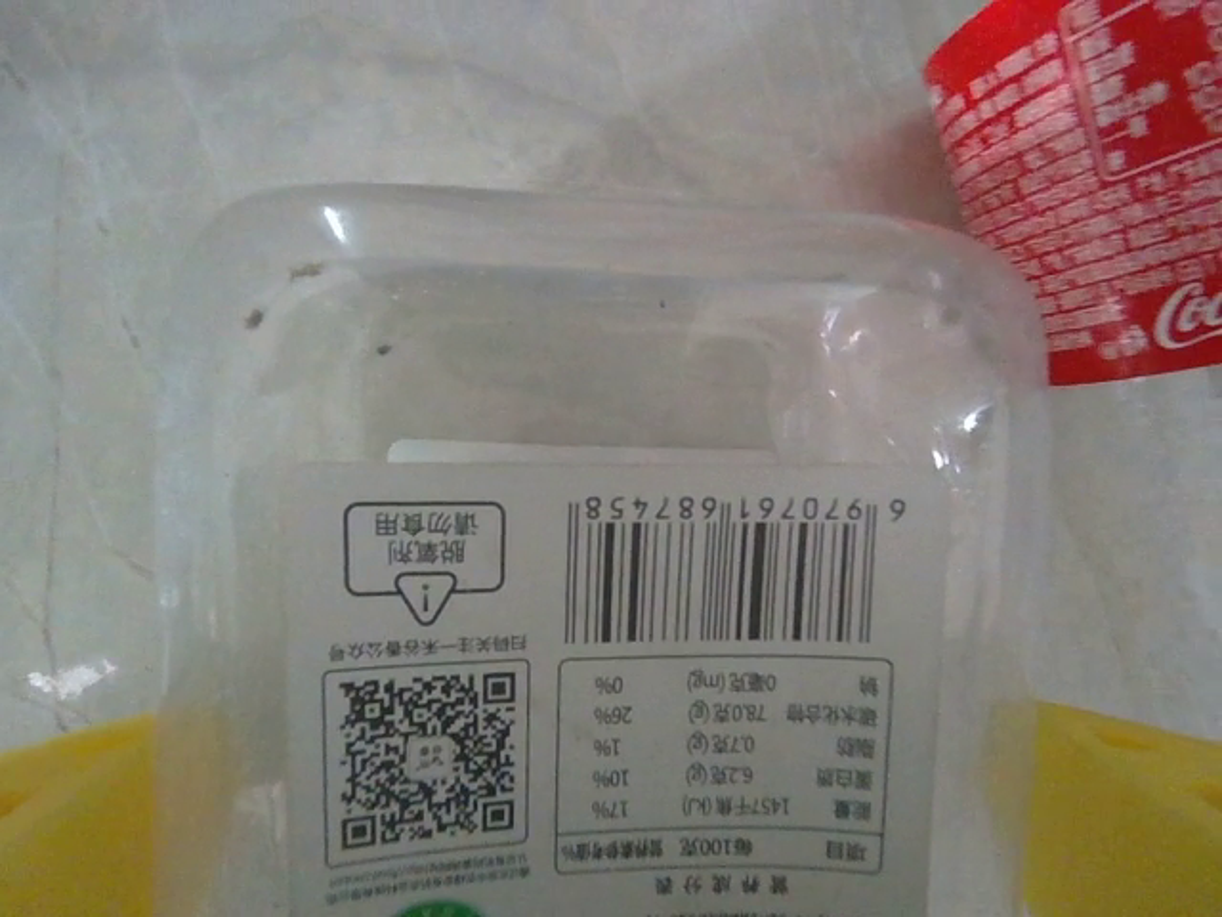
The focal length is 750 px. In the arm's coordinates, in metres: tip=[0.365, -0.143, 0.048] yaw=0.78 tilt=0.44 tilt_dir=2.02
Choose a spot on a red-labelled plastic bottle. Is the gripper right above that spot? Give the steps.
Red-labelled plastic bottle: at (1070, 172)
Spot straight below the gripper: (578, 674)
Gap right in the picture ≈ 0.050 m
Gap up in the picture ≈ 0.066 m
Picture right, in the arm's axes = (cos(yaw), sin(yaw)) = (cos(0.78), sin(0.78)) = (0.711, 0.703)
Picture up, in the arm's axes = (-sin(yaw), cos(yaw)) = (-0.703, 0.711)
Move = gap right * picture right + gap up * picture up = 0.050 * (0.711, 0.703) + 0.066 * (-0.703, 0.711) = (-0.011, 0.082) m
Target = tip + move = (0.365, -0.143) + (-0.011, 0.082) = (0.354, -0.061) m
Distance to move = sqrt((-0.011)^2 + 0.082^2) = 0.083 m
Lined up (within 0.02 m)? 0.083 >= 0.02, so no
